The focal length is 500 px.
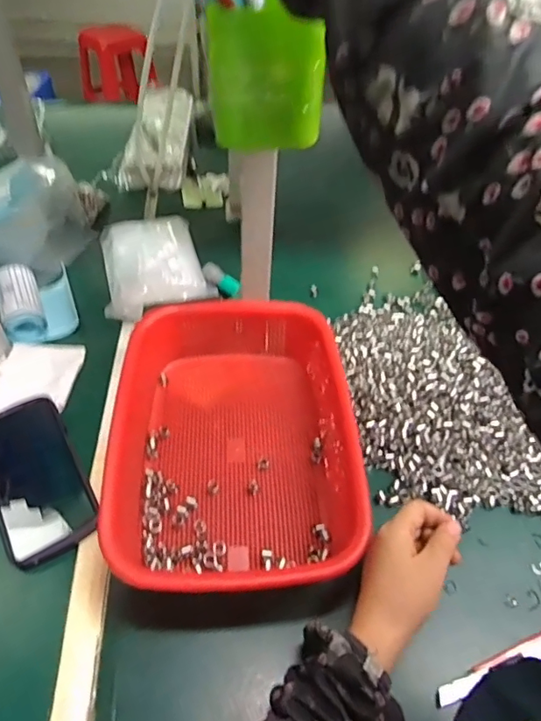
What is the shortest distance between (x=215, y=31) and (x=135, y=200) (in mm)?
605

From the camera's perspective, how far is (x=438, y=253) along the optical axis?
0.227 m

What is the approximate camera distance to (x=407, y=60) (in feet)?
0.648

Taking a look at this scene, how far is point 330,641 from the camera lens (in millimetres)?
326

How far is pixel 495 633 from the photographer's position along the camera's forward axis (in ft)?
1.309

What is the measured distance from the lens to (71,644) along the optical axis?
37.8 centimetres

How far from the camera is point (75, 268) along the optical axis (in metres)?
0.768

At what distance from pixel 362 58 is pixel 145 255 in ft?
1.543

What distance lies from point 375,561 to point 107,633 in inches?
8.58

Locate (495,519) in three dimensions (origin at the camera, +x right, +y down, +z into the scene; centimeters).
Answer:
(21.0, 14.8, 46.3)

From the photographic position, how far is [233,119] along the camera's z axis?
0.338 metres

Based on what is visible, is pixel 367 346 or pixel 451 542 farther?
pixel 367 346

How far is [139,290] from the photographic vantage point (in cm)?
61.7

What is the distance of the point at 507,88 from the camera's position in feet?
0.577

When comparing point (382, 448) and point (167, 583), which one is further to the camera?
point (382, 448)

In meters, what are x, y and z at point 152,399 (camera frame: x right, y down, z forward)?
(-0.126, 0.042, 0.532)

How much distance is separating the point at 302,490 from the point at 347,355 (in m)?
0.178

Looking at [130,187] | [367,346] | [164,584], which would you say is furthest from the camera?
[130,187]

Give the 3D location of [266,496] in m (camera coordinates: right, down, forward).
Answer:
(-0.004, 0.125, 0.455)

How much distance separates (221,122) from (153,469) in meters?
0.305

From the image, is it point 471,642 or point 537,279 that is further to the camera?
point 471,642

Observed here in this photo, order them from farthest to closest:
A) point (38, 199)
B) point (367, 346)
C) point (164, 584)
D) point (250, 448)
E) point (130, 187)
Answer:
1. point (130, 187)
2. point (38, 199)
3. point (367, 346)
4. point (250, 448)
5. point (164, 584)

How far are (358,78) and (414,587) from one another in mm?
319
